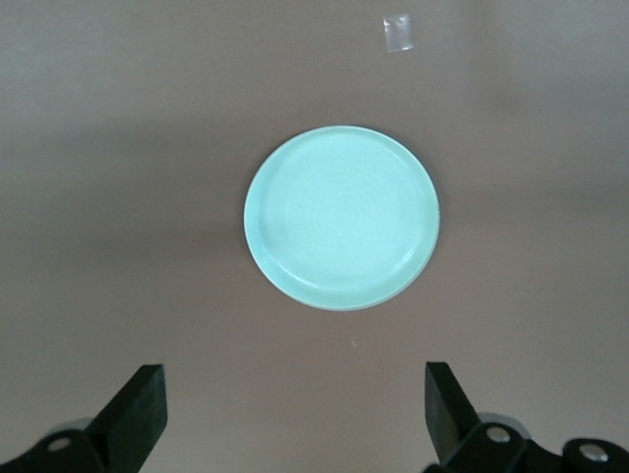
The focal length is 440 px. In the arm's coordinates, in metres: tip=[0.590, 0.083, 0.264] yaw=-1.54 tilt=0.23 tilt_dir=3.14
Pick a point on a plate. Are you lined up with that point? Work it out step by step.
Plate: pixel (342, 210)
Where the gripper would land: (315, 183)
Error right in the image: about 0.025 m
Error up in the image: about -0.029 m
Image right, in the arm's axes = (cos(yaw), sin(yaw)) = (cos(-1.54), sin(-1.54)) = (0.031, -1.000)
Image up, in the arm's axes = (-sin(yaw), cos(yaw)) = (1.000, 0.031)
Move = error right * image right + error up * image up = 0.025 * (0.031, -1.000) + (-0.029) * (1.000, 0.031) = (-0.028, -0.026) m
Target = tip + move = (0.590, 0.083) + (-0.028, -0.026) = (0.562, 0.057) m
Distance to move = sqrt((-0.028)^2 + (-0.026)^2) = 0.038 m
Lined up (within 0.02 m)? 0.038 >= 0.02, so no
